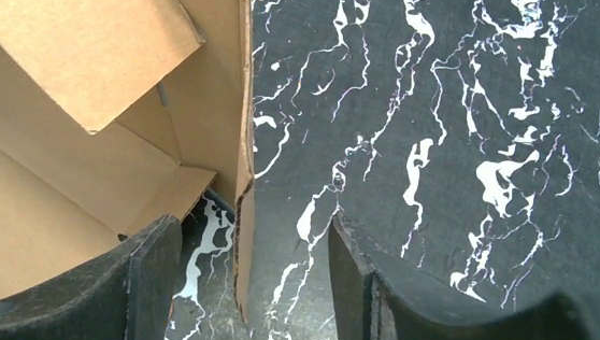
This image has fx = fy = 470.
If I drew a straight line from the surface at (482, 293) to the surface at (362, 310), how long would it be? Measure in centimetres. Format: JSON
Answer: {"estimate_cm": 22.3}
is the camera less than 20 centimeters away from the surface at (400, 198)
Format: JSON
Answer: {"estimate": false}
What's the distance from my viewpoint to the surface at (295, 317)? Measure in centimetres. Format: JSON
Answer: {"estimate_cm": 26.9}
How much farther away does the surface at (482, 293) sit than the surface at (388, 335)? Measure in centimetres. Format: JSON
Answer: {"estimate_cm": 21.3}
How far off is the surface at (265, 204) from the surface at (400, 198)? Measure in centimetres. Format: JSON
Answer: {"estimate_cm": 8.8}
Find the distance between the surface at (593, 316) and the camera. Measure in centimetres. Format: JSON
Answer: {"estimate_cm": 3.4}
